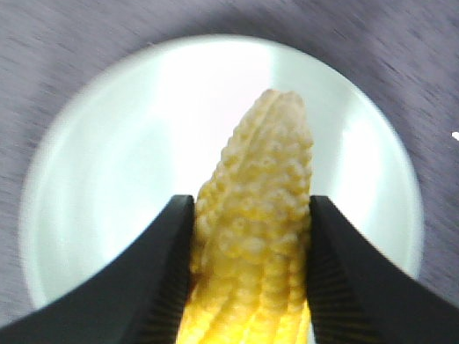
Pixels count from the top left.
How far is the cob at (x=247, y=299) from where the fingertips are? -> 22 millimeters.
